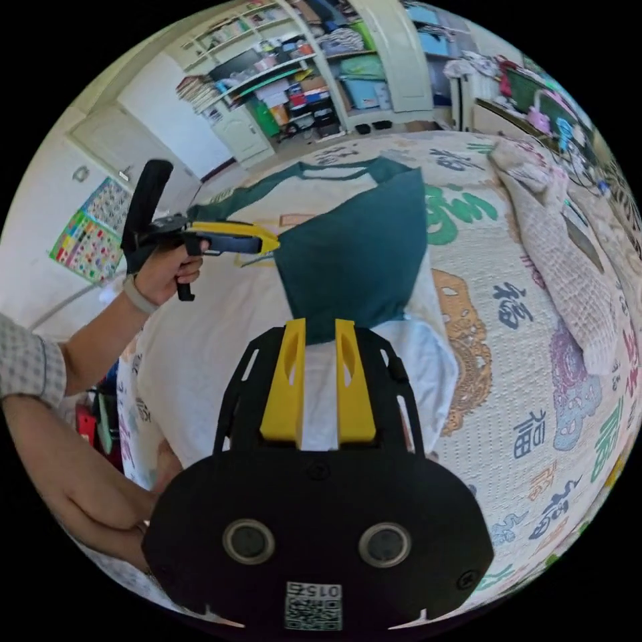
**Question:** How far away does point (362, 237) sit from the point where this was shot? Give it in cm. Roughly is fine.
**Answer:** 25 cm

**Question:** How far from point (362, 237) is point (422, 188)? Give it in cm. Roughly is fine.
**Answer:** 15 cm

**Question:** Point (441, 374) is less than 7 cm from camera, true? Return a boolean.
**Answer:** false

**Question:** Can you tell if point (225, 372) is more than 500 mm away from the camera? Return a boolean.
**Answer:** false

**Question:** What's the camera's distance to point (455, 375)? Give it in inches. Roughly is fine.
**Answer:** 6 in

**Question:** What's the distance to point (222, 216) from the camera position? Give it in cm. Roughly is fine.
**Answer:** 41 cm

